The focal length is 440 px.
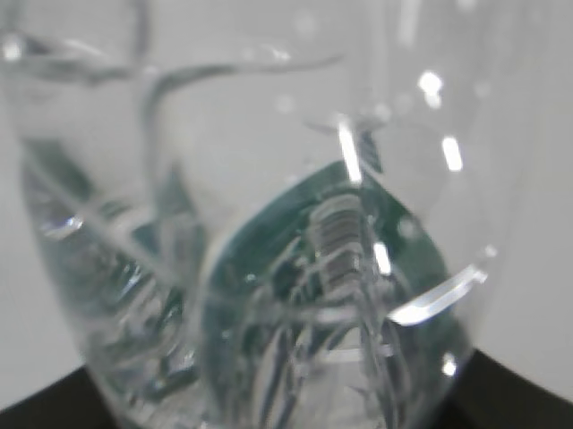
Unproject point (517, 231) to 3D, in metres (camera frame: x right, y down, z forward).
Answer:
(0.157, 0.023, 0.302)

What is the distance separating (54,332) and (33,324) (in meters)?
0.023

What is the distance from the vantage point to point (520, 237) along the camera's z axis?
301 millimetres

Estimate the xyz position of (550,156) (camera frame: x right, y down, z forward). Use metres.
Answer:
(0.176, -0.028, 0.298)

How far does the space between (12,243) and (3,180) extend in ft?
0.154

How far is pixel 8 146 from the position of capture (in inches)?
12.13

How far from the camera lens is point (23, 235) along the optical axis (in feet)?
1.076

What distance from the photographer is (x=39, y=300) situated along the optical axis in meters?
0.347

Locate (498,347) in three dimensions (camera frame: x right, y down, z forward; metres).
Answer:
(0.140, 0.100, 0.296)

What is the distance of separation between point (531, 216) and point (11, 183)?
0.360 metres

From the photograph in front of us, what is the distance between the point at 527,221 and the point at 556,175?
35 mm

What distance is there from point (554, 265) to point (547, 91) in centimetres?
12.0

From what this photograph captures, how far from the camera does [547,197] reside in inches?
11.63

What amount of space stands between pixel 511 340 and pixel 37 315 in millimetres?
347

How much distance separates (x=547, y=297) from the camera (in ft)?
0.936

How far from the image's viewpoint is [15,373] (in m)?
0.333

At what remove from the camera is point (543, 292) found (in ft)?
0.940

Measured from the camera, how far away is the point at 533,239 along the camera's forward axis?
0.970 feet
